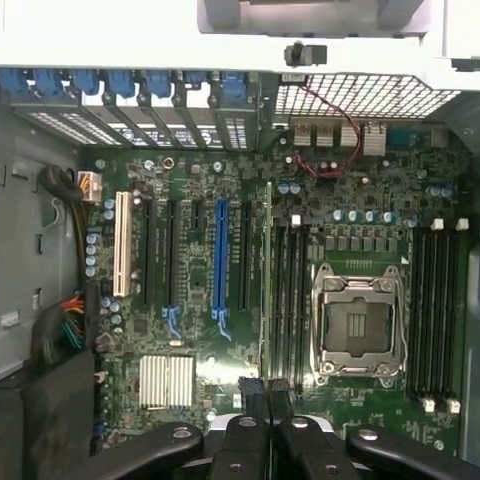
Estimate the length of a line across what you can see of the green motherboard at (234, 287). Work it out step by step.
Actual span ≈ 30.4 cm
Opposite edges: (102, 285), (463, 292)
Span in the image = √((463 - 102)² + (292 - 285)²) = 361 px
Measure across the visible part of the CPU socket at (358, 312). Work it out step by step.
Actual span ≈ 8.1 cm
Opposite edges: (358, 277), (358, 375)
Span in the image = 375 - 277 = 98 px
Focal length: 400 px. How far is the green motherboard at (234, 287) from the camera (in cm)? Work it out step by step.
Distance from the camera = focal length × actual span / span in the image = 400 × 30.4 / 361 = 33.7 cm
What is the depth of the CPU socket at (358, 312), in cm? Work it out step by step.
Distance from the camera = focal length × actual span / span in the image = 400 × 8.1 / 98 = 33.1 cm
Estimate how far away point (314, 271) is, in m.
0.330
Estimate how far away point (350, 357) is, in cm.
32.6
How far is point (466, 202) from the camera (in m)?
0.328
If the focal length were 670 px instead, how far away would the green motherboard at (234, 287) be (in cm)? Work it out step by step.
Distance from the camera = focal length × actual span / span in the image = 670 × 30.4 / 361 = 56.4 cm
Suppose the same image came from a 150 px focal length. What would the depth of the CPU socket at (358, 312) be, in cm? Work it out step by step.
Distance from the camera = focal length × actual span / span in the image = 150 × 8.1 / 98 = 12.4 cm
